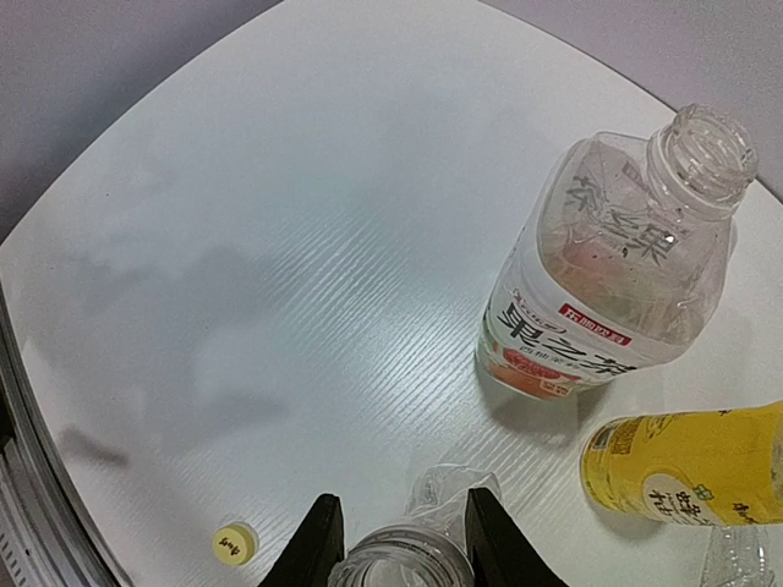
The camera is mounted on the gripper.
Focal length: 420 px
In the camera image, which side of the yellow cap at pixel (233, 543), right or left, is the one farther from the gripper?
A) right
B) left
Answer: B
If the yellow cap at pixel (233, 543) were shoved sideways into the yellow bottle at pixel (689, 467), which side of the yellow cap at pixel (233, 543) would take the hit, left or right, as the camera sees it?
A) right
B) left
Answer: A
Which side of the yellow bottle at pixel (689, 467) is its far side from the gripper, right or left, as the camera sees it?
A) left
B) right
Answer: B
